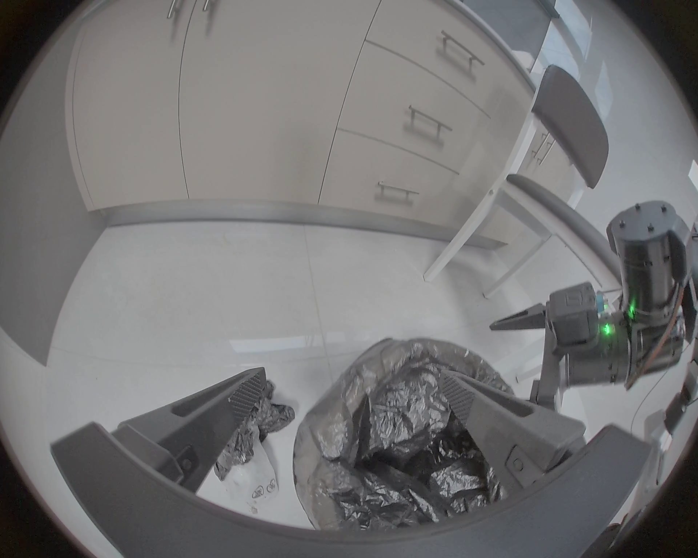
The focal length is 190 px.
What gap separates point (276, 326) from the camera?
387 mm

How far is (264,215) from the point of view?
58.2cm

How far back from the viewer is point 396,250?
0.715 metres

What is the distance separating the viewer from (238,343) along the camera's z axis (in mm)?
334

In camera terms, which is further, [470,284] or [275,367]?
[470,284]

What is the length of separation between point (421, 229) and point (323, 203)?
491 mm

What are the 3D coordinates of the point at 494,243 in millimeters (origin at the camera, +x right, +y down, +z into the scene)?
(955, -235, 1029)

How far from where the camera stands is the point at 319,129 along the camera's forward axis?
375mm

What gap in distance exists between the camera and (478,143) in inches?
18.06

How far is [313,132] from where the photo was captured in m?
0.377

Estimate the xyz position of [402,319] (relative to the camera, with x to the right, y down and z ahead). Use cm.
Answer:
(15.0, 11.2, 50.3)

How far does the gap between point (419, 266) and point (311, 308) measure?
1.498 ft

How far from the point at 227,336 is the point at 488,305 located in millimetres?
906

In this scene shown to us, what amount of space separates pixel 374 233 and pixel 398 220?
11.4 cm

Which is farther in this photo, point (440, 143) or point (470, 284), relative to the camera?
point (470, 284)

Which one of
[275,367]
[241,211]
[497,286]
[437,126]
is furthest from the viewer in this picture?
[497,286]

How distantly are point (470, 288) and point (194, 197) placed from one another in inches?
40.64

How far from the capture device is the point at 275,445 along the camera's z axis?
0.784 ft

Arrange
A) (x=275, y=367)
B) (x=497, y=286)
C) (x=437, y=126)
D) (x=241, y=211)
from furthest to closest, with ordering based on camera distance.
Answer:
(x=497, y=286) → (x=241, y=211) → (x=437, y=126) → (x=275, y=367)

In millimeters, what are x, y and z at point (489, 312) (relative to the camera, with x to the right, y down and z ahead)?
(576, 138, 651)

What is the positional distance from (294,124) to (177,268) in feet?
1.519

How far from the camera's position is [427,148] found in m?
0.461

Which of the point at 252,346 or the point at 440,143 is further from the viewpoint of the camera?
the point at 440,143
